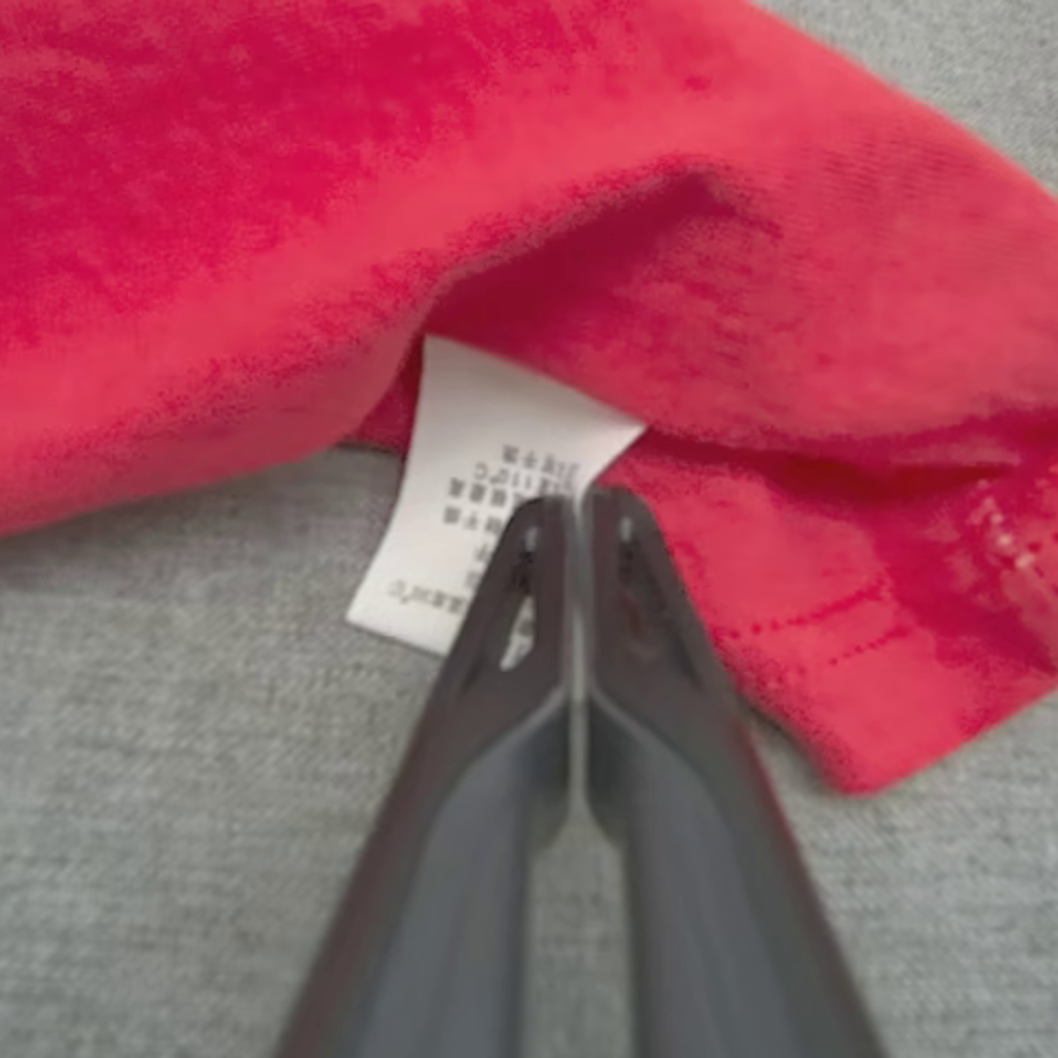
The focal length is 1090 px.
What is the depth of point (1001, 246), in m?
0.098
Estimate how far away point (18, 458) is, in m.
0.098
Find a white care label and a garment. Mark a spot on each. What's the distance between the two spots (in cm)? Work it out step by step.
White care label: at (471, 495), depth ~ 11.0 cm
Garment: at (7, 91), depth ~ 9.6 cm
Difference in the image plane ~ 5.5 cm
Depth difference = 11.0 - 9.6 = 1.4 cm
Distance = sqrt(difference in the image plane**2 + depth difference**2) = sqrt(5.5**2 + 1.4**2) = 5.7 cm
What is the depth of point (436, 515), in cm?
10.9
